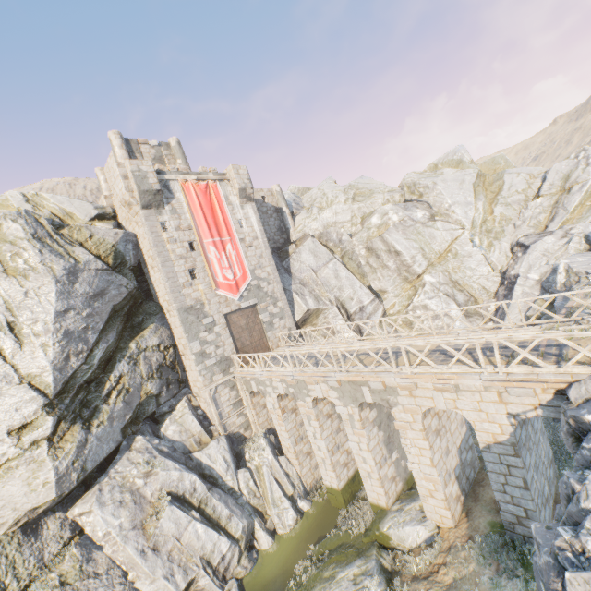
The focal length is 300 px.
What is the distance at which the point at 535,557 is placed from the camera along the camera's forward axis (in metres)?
7.16

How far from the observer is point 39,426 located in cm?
1277

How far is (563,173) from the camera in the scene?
78.0 ft

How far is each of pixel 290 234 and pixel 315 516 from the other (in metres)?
23.2

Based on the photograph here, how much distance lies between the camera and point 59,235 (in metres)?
16.6

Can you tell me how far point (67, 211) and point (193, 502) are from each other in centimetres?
1891

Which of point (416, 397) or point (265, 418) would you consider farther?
point (265, 418)

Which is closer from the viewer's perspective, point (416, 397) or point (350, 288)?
point (416, 397)

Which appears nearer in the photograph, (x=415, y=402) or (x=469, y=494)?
(x=415, y=402)

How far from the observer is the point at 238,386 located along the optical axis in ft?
66.7

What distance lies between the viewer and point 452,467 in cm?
1262

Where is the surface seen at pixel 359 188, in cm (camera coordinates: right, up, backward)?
(746, 1240, -3434)

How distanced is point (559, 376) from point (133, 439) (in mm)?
18807

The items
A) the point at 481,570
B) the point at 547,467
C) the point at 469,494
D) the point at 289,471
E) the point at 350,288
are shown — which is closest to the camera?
the point at 481,570

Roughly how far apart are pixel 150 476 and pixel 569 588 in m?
16.7

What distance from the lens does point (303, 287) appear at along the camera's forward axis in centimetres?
2705

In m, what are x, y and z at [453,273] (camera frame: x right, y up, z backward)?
(13.77, 1.89, -25.69)

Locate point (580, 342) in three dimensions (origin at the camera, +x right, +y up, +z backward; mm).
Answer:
(9128, -1494, -9469)

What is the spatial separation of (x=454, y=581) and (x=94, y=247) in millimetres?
23232

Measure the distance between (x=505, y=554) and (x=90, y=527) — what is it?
16814 millimetres

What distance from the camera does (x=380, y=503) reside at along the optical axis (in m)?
14.3

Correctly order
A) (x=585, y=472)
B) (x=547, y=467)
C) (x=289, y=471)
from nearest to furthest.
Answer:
(x=585, y=472) < (x=547, y=467) < (x=289, y=471)

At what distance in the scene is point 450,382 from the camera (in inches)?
394
